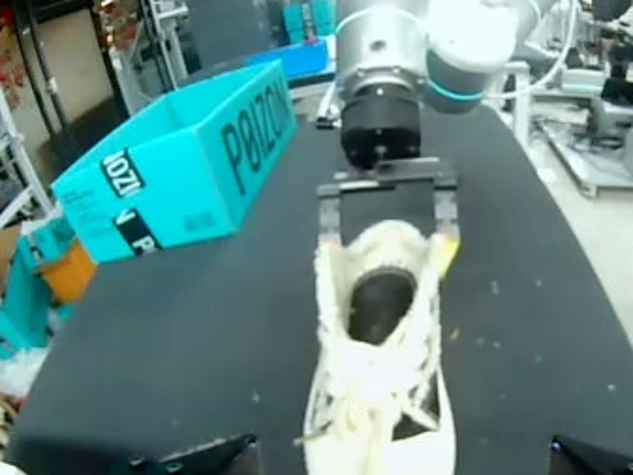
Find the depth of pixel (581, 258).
About 33.7 cm

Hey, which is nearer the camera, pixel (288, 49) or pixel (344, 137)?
Pixel (344, 137)

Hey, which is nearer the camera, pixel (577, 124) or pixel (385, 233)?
Pixel (385, 233)

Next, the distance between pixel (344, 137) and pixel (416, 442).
About 24.5 cm

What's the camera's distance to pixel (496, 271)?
About 35.1 cm

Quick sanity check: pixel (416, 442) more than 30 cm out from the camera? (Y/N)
N

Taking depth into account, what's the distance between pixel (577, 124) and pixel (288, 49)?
About 187.6 cm

